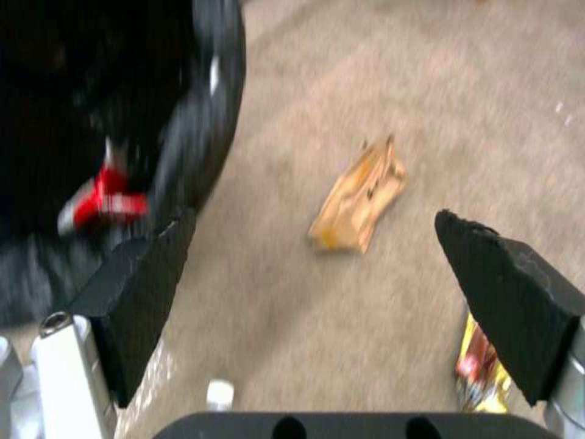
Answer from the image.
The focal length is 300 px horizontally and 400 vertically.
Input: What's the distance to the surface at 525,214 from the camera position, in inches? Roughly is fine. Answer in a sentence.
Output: From the lens, the surface at 525,214 is about 19 inches away.
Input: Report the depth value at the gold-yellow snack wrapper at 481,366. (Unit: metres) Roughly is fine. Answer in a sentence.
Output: From where the picture was taken, the gold-yellow snack wrapper at 481,366 is about 0.38 metres away.
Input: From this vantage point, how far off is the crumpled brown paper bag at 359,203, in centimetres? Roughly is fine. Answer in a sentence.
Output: Looking through the camera, the crumpled brown paper bag at 359,203 is about 47 centimetres away.
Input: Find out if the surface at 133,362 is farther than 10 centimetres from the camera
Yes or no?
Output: No.
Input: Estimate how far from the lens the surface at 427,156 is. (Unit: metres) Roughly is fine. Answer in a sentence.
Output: The surface at 427,156 appears at a camera distance of 0.55 metres.
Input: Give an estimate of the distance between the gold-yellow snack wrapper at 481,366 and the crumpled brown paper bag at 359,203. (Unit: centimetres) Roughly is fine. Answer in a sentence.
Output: In the real scene, the gold-yellow snack wrapper at 481,366 and the crumpled brown paper bag at 359,203 are separated by 23 centimetres, point to point.
